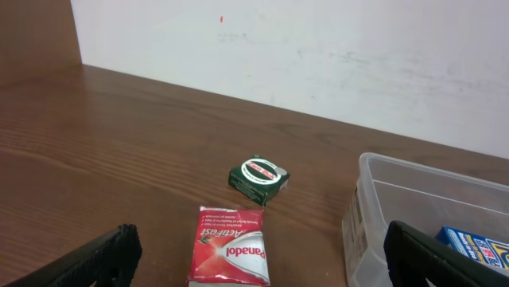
The approach depth from the fingertips to the blue box at pixel (487, 250) is about 137 mm.
Relative to where the jaws point in the wrist view, the blue box at pixel (487, 250) is 163 mm down.
The small green box at pixel (258, 178) has a depth from the camera of 342 mm.
The left-right offset of the blue box at pixel (487, 250) with respect to the end effector is 261 mm right.
